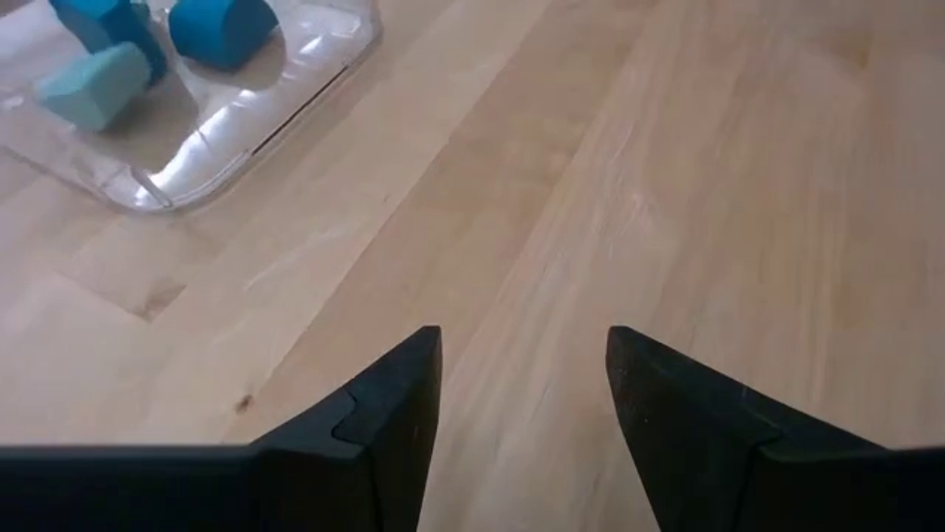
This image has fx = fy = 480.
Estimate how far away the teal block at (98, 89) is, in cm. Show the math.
True span ≈ 4.0 cm
Edges: (56, 114), (147, 62)
Apparent span = √((147 − 56)² + (114 − 62)²) = 105 px
Distance from the camera = focal length × true span / apparent span = 480 × 4.0 / 105 = 18.3 cm
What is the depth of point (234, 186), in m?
0.179
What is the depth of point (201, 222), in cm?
17.0
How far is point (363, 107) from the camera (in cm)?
20.0
